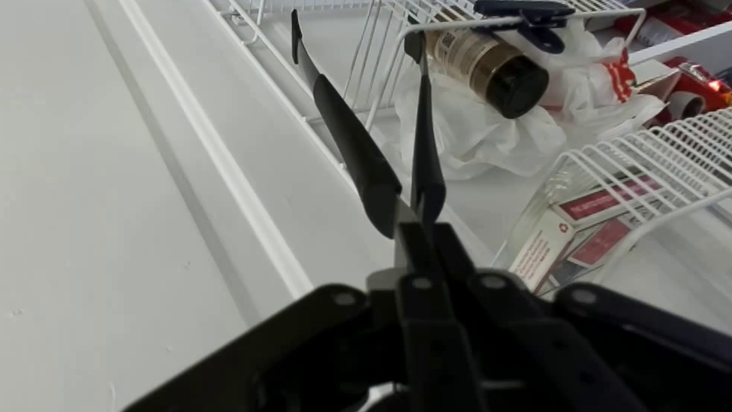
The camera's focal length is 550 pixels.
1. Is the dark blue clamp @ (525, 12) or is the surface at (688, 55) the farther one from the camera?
the surface at (688, 55)
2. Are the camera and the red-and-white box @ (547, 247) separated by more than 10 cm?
yes
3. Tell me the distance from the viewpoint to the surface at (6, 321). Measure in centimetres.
about 28.2 cm
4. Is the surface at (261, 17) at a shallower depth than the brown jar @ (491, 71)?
no
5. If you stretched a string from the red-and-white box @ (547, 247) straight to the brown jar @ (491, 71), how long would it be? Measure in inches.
about 6.8 in
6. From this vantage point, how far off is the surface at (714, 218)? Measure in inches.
about 20.0 in
